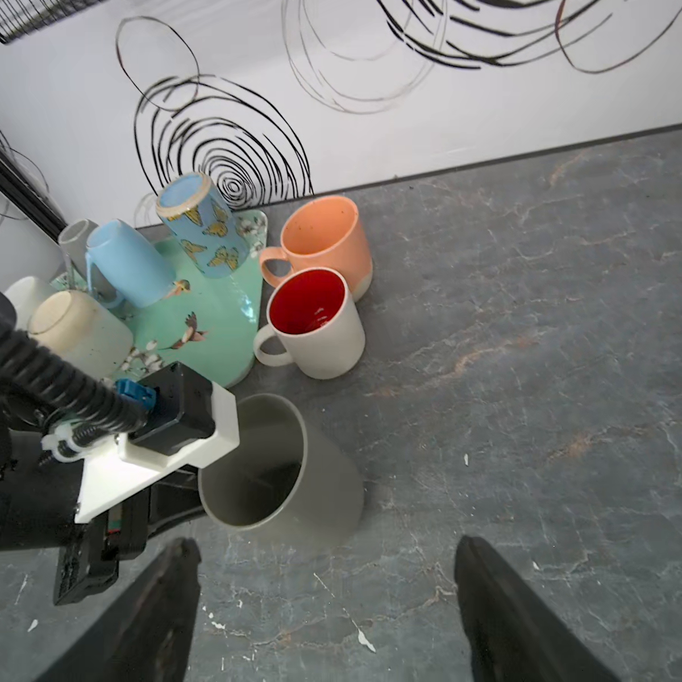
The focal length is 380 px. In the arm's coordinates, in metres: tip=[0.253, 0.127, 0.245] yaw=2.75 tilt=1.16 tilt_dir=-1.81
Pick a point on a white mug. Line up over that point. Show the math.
White mug: pixel (314, 349)
Going straight down, the gripper lands at: (434, 622)
Offset right in the picture ≈ -0.070 m
Offset up in the picture ≈ 0.201 m
Picture right, in the arm's axes = (cos(yaw), sin(yaw)) = (cos(2.75), sin(2.75)) = (-0.924, 0.382)
Picture up, in the arm's axes = (-sin(yaw), cos(yaw)) = (-0.382, -0.924)
Move = offset right * picture right + offset up * picture up = -0.070 * (-0.924, 0.382) + 0.201 * (-0.382, -0.924) = (-0.012, -0.212) m
New position = tip + move = (0.253, 0.127) + (-0.012, -0.212) = (0.241, -0.085) m
Distance to move = sqrt((-0.012)^2 + (-0.212)^2) = 0.212 m
Lined up to begin with (within 0.02 m)? 0.212 >= 0.02, so no
